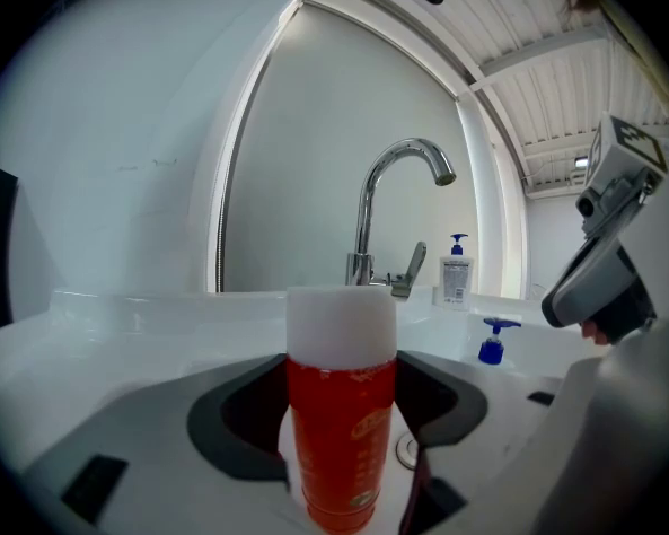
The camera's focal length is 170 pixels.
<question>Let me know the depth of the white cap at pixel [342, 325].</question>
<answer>0.063 metres</answer>
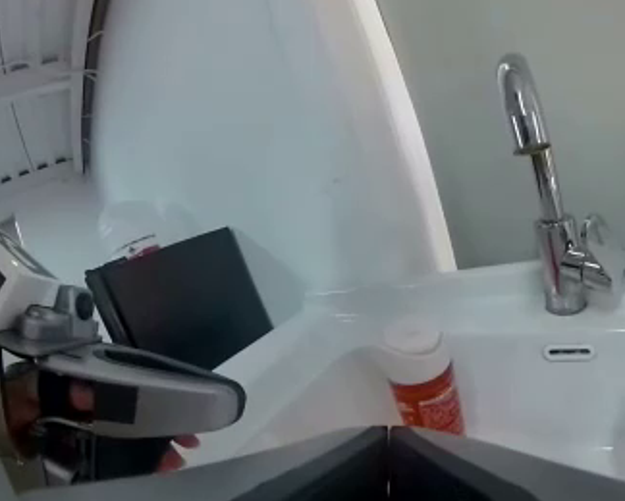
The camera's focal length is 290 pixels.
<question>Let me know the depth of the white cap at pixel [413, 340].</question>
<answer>0.202 metres</answer>
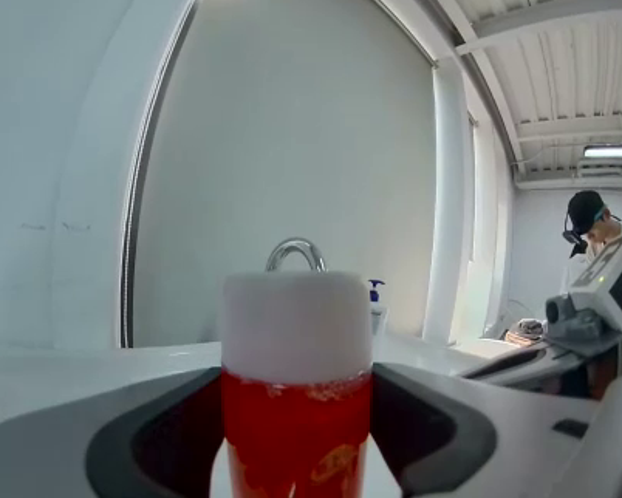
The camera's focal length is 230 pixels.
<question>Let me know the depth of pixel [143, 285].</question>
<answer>0.433 metres</answer>
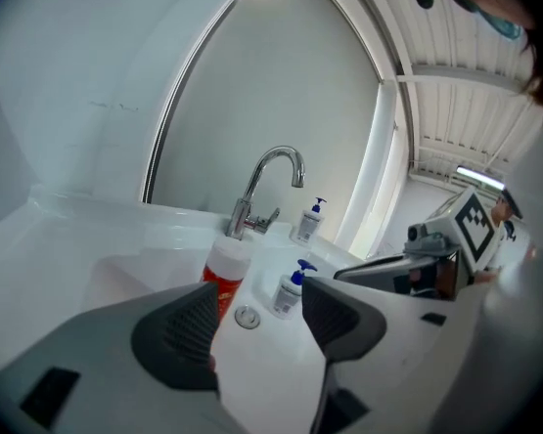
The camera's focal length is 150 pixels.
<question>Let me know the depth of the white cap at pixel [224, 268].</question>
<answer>0.170 metres</answer>
